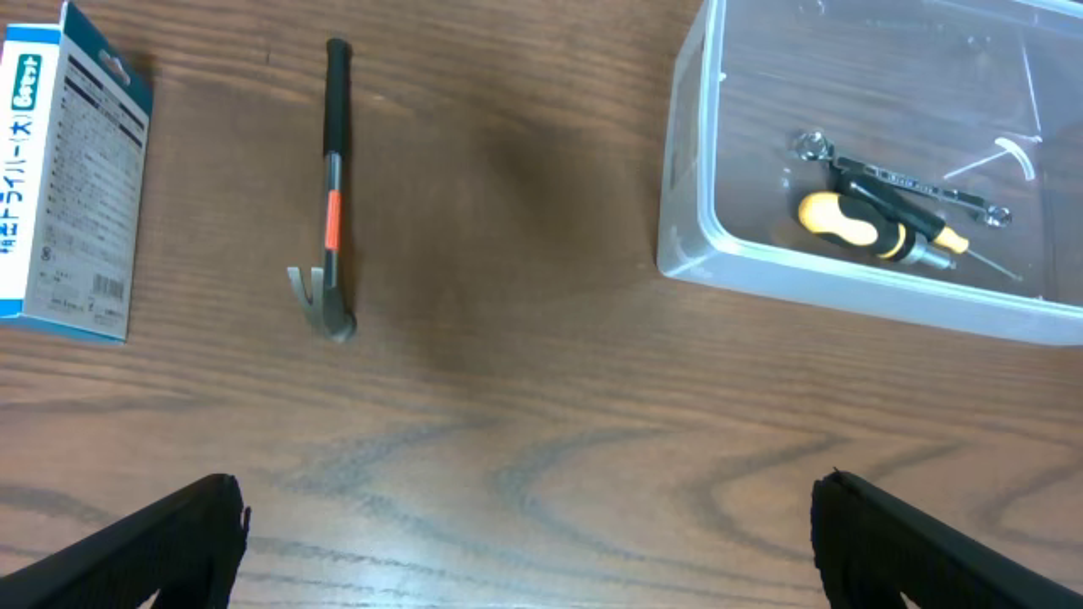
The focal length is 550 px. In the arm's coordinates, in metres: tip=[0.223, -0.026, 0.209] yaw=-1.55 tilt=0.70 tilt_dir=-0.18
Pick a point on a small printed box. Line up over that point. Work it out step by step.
Small printed box: pixel (76, 102)
Where the gripper would land: (479, 452)
Error right in the image ≈ -0.195 m
Error up in the image ≈ 0.159 m
Image right, in the arm's axes = (cos(yaw), sin(yaw)) = (cos(-1.55), sin(-1.55)) = (0.021, -1.000)
Image up, in the arm's axes = (-sin(yaw), cos(yaw)) = (1.000, 0.021)
Move = error right × image right + error up × image up = -0.195 × (0.021, -1.000) + 0.159 × (1.000, 0.021) = (0.155, 0.198) m
New position = tip + move = (0.223, -0.026) + (0.155, 0.198) = (0.378, 0.172) m
Distance to move = √(0.155² + 0.198²) = 0.251 m
Lined up already (within 0.02 m)? 0.251 ≥ 0.02, so no
